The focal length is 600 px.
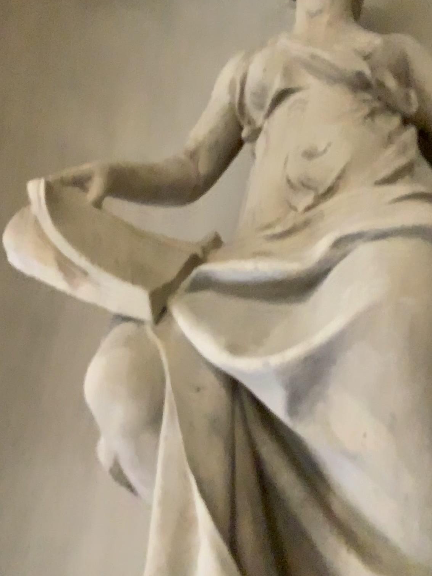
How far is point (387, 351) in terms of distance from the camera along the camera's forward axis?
1015 millimetres

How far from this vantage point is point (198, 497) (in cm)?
118

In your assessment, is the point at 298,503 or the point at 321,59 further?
the point at 321,59

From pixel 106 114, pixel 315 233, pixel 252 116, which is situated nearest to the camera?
pixel 315 233

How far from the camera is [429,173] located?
177 cm

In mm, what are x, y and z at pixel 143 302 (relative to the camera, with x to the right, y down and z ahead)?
(-169, 34, 1424)

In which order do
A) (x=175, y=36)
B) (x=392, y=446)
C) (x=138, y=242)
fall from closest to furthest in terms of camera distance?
(x=392, y=446) → (x=138, y=242) → (x=175, y=36)

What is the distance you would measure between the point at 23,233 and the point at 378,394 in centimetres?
98

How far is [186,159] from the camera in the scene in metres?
2.21

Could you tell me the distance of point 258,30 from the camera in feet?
10.4

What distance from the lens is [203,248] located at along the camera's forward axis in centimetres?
168

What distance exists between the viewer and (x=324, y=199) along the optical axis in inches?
68.0

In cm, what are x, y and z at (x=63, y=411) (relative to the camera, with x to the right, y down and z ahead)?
(-62, 50, 251)

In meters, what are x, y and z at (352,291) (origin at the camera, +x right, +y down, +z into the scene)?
(0.24, 0.01, 1.07)

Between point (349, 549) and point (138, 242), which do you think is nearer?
point (349, 549)

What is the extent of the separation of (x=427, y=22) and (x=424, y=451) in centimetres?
230

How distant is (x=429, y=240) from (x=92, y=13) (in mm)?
2697

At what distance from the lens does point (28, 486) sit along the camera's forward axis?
7.85ft

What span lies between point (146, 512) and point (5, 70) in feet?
7.39

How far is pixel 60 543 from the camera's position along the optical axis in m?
2.35

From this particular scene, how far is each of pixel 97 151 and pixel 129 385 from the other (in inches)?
73.6

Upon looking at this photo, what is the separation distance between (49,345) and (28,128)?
1056mm

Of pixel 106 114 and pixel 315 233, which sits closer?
pixel 315 233
